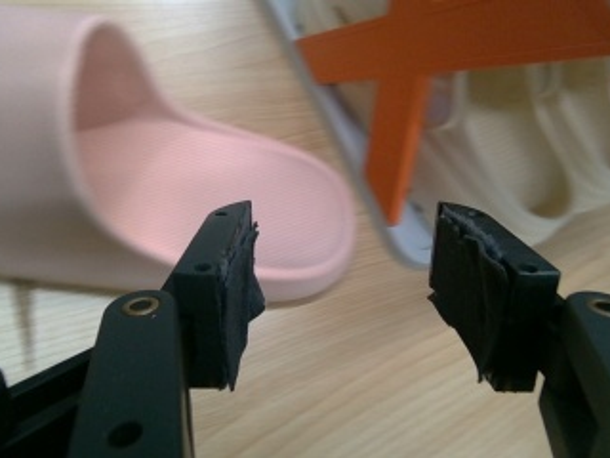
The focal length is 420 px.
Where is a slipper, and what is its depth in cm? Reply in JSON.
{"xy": [65, 176], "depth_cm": 14.1}
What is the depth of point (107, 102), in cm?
19.0
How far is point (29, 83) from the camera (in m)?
0.138
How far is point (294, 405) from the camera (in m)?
0.204
